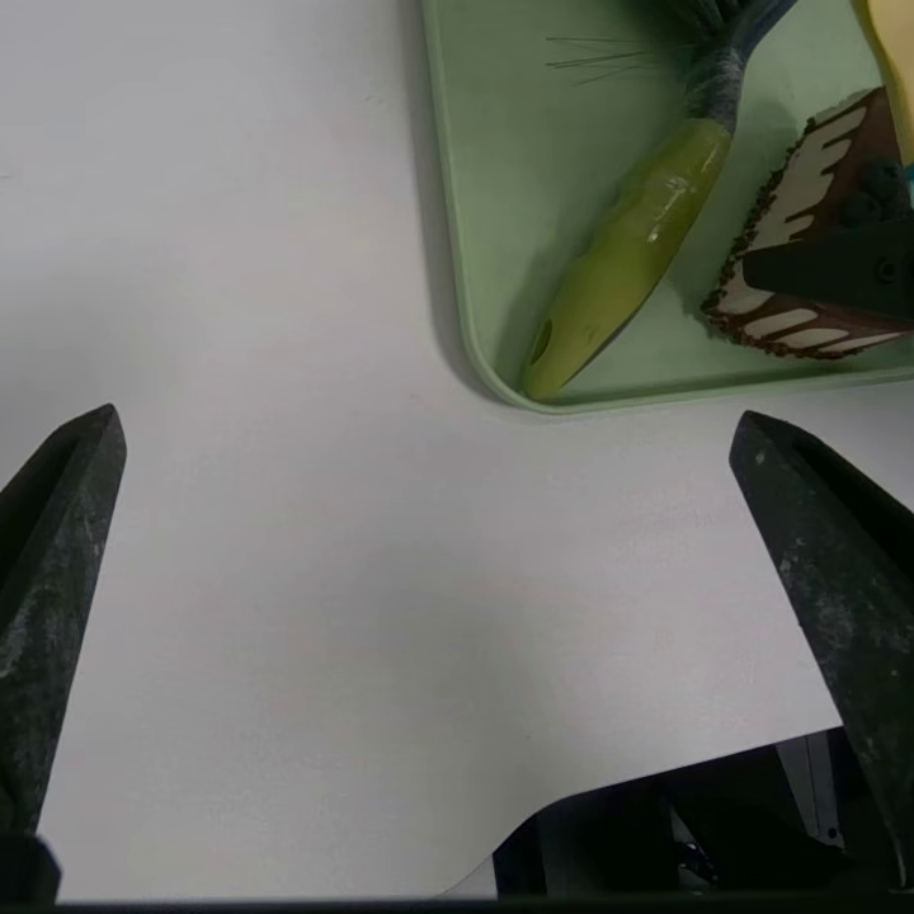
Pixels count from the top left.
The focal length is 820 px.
width of the green handle? [centimeters] No need to be exact. Answer: 3 cm.
how long is the green handle actually, not in the image
[centimeters] No need to be exact. Answer: 12 cm.
Find the distance between the green handle and the camera. [centimeters] No need to be exact. Answer: 28 cm.
